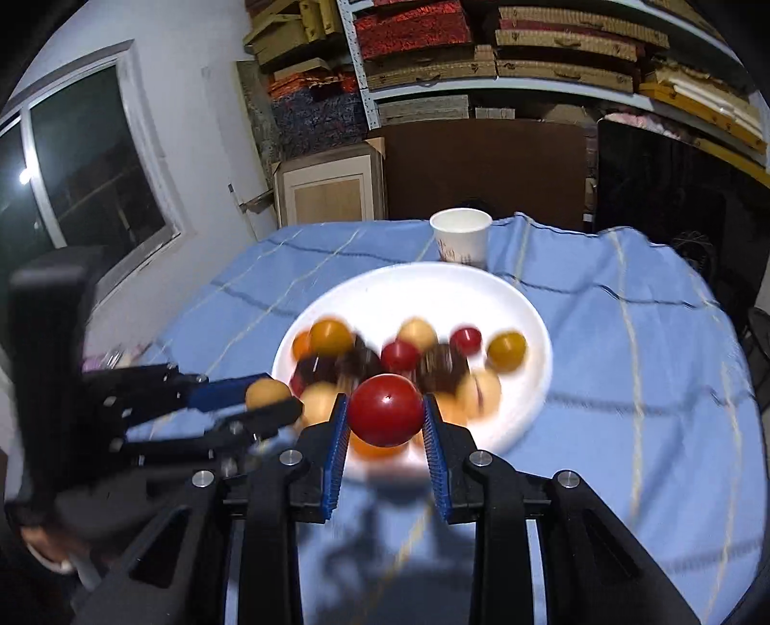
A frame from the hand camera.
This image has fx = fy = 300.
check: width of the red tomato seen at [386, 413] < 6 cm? Yes
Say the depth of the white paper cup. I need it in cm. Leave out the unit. 30.7
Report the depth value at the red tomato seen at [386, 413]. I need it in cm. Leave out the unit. 10.6
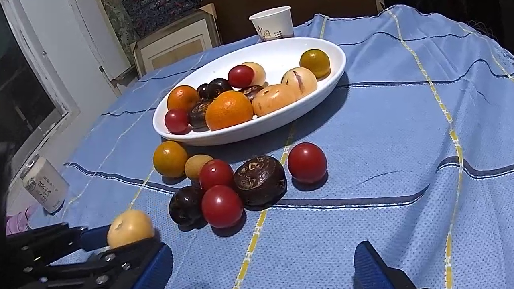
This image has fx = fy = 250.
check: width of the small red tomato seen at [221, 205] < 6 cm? Yes
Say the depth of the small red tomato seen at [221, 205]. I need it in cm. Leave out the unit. 16.7
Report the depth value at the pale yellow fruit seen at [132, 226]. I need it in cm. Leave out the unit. 16.8
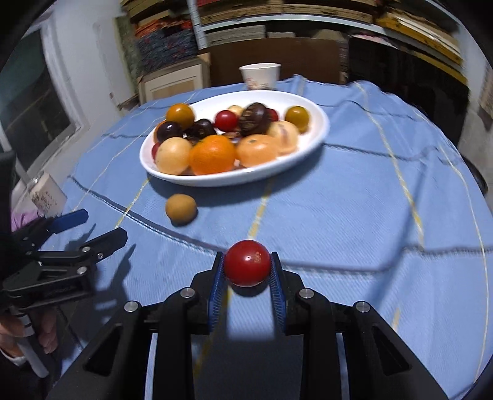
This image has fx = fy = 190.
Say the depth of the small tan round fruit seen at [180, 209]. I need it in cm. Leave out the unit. 15.8
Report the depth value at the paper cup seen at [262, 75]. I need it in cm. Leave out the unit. 27.8
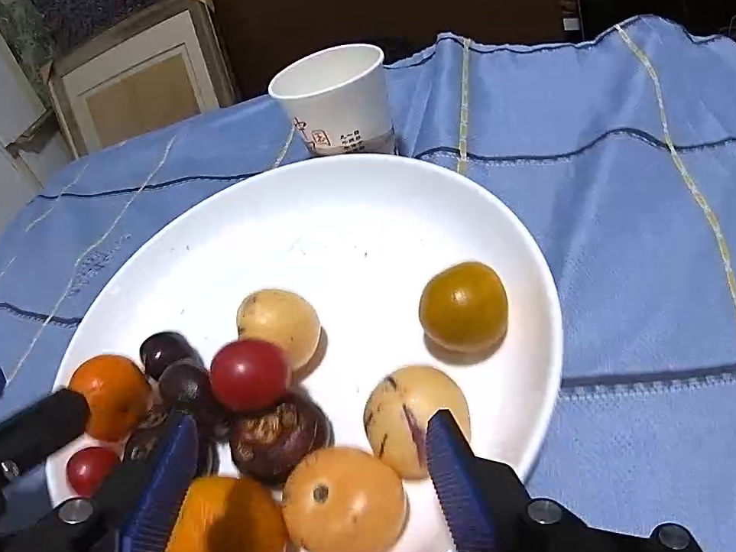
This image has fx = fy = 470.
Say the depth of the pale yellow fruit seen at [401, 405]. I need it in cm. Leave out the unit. 15.3
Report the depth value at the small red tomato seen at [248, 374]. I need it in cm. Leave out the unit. 17.7
